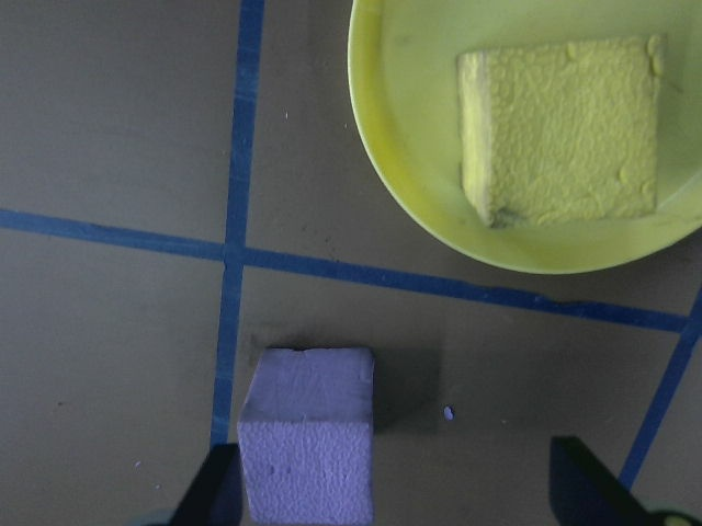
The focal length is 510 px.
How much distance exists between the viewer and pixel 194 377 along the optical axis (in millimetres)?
283

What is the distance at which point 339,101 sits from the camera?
0.751 ft

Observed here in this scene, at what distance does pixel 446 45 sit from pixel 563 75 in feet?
0.224

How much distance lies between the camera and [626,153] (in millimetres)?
170

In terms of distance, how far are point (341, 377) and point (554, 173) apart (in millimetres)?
138

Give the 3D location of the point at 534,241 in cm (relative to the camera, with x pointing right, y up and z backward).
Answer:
(8.3, 1.0, -23.6)

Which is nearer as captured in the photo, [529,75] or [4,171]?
[529,75]

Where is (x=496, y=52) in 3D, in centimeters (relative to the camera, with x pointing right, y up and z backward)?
(4.6, 6.8, -16.4)

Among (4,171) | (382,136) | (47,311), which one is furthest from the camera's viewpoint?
(47,311)

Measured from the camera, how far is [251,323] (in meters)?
0.270

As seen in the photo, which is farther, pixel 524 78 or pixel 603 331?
pixel 603 331

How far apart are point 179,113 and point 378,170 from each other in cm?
9.7

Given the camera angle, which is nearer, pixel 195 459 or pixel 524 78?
pixel 524 78

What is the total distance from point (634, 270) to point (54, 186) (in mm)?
289

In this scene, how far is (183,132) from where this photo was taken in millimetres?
236

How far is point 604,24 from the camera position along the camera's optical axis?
212 mm

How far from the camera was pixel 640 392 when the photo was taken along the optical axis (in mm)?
276

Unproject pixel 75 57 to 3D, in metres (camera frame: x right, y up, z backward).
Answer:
(-0.126, 0.092, -0.226)

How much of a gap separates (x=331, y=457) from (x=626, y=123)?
0.568 ft

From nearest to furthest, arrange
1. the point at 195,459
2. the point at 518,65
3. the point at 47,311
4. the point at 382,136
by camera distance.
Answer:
1. the point at 518,65
2. the point at 382,136
3. the point at 47,311
4. the point at 195,459

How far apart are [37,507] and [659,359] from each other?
1.260 ft

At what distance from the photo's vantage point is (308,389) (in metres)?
0.240

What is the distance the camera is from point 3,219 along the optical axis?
10.01 inches
